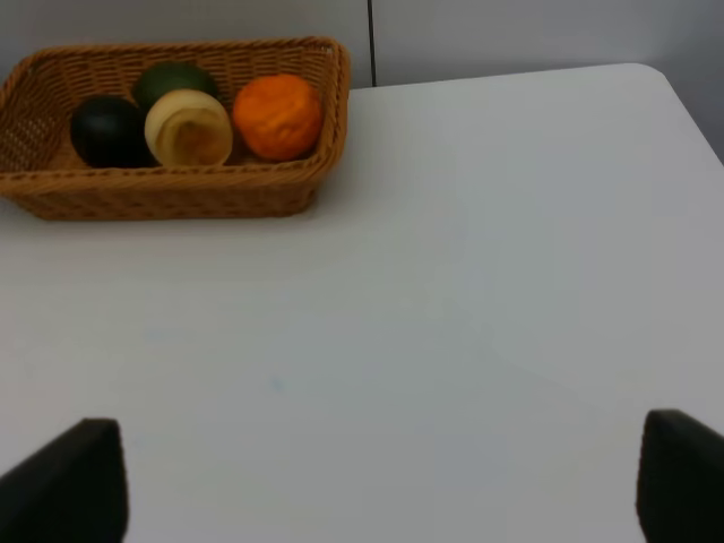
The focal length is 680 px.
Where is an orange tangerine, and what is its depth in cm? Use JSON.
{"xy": [277, 117], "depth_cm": 55.3}
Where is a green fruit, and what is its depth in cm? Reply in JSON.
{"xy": [175, 79], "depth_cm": 59.0}
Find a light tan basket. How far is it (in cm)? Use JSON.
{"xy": [171, 196], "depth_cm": 51.9}
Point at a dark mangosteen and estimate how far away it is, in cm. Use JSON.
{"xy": [108, 129], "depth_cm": 54.9}
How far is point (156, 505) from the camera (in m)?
0.395
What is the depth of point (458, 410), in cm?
42.4
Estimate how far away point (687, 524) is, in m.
0.103
